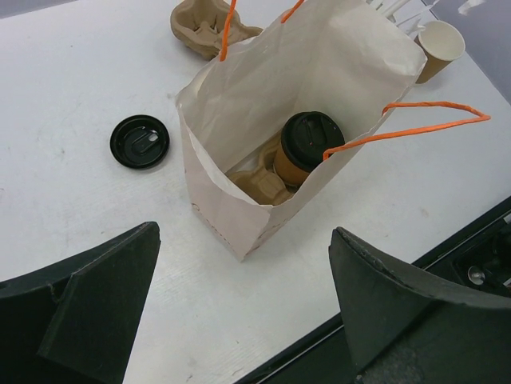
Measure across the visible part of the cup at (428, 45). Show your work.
Physical span ~ 7.8 cm
Edges: (419, 32), (444, 66)
Apparent span = sqrt((444 - 419)**2 + (66 - 32)**2) = 42 px
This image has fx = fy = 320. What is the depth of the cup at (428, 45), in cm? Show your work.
Depth = focal length * physical span / apparent span = 320 * 7.8 / 42 = 59.4 cm
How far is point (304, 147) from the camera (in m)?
0.397
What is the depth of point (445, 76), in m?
0.644
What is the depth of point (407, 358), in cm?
7.3
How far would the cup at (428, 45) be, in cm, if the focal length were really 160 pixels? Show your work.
Depth = focal length * physical span / apparent span = 160 * 7.8 / 42 = 29.7 cm
